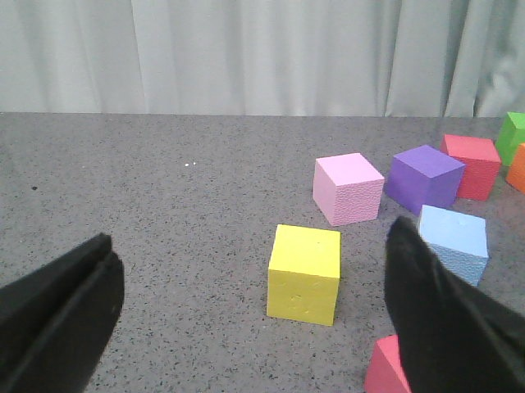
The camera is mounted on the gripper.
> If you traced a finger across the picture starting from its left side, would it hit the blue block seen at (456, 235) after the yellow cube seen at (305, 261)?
yes
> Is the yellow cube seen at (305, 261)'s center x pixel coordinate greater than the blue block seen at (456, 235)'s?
no
